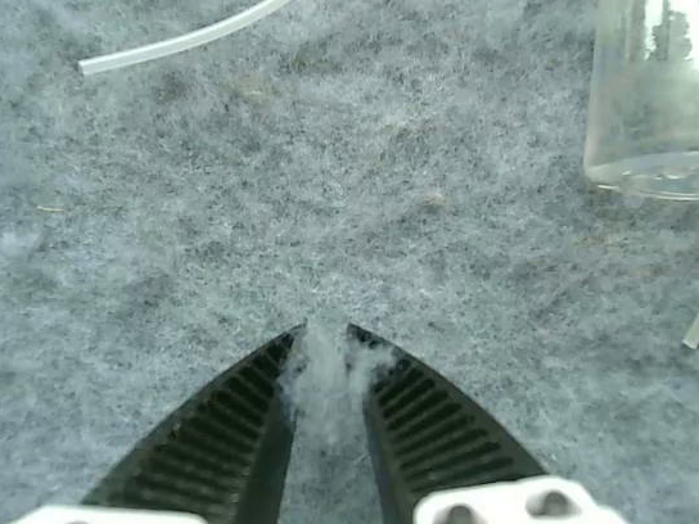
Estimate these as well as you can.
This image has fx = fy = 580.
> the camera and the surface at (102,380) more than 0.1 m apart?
yes
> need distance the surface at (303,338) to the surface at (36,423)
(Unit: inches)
Roughly 2.6 in.
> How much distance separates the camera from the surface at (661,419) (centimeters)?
The depth is 13.6 cm.
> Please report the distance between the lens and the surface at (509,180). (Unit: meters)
Roughly 0.140 m from the viewpoint.
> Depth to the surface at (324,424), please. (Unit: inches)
About 5.3 in.
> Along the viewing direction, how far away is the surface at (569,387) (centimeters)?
The surface at (569,387) sits about 13.6 cm away.
